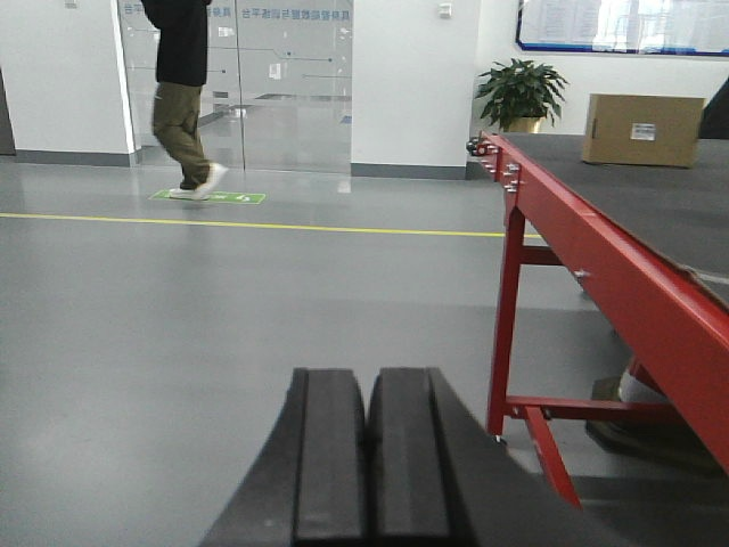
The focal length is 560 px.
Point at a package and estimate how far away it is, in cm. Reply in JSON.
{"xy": [615, 131], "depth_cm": 125.7}
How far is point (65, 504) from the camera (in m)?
1.292
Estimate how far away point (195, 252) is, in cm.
288.9
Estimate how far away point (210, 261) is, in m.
2.772
